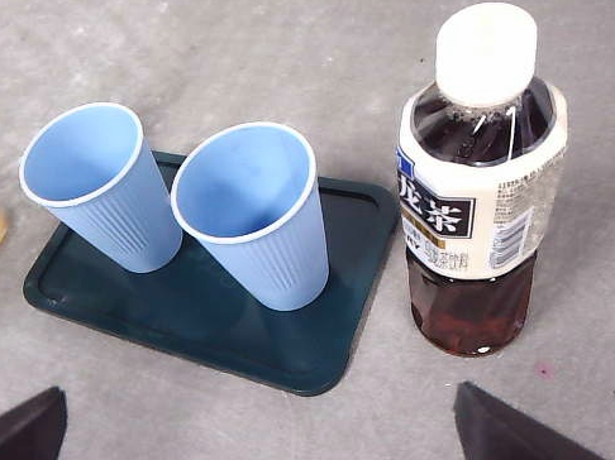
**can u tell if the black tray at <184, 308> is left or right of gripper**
Left.

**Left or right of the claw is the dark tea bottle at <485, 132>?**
Right.

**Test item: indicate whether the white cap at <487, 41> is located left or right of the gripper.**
Right.

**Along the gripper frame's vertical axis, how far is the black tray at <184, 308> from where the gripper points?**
Down by 104 mm.

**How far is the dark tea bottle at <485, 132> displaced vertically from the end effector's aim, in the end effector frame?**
Up by 44 mm.

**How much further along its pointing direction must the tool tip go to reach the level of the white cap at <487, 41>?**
98 mm.

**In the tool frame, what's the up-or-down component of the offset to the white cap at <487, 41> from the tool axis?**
Up by 73 mm.

